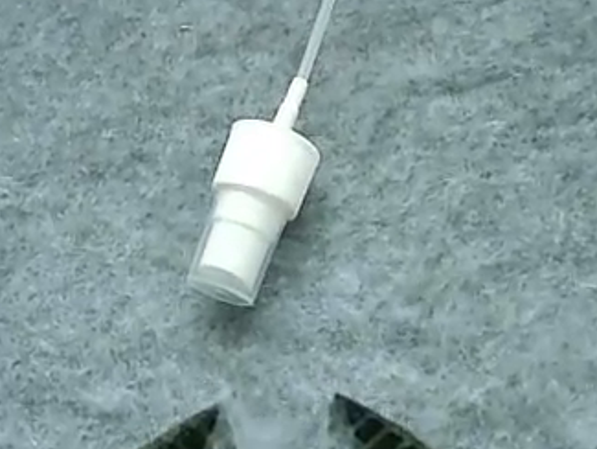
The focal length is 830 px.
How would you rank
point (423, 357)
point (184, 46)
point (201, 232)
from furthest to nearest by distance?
1. point (184, 46)
2. point (201, 232)
3. point (423, 357)

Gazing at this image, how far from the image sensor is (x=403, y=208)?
0.209 metres

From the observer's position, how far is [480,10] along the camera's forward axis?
228mm

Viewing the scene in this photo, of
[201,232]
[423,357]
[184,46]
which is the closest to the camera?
[423,357]

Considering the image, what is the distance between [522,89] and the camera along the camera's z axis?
0.218 meters

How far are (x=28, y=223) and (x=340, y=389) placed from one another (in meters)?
0.096

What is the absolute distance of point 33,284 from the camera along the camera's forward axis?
8.49 inches

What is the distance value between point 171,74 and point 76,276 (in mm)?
63

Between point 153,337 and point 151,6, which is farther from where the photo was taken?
point 151,6

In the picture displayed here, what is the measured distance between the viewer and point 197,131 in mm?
226

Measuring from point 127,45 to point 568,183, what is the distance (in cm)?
12.6

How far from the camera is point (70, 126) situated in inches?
9.17

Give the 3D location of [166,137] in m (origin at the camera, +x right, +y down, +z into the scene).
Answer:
(-0.036, -0.024, 0.227)

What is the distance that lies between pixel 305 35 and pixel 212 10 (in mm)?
29

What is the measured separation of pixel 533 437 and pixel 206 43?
0.136 m

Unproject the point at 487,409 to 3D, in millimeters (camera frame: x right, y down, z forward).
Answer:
(43, 42, 187)

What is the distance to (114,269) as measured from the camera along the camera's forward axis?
214 millimetres

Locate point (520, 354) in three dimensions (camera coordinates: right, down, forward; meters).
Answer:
(0.051, 0.030, 0.191)

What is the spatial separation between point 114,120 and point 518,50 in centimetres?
10.9

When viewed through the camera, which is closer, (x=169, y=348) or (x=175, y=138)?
(x=169, y=348)

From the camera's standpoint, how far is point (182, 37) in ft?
0.783

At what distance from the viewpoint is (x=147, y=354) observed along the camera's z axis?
0.203 m

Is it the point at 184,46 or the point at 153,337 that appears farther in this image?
the point at 184,46
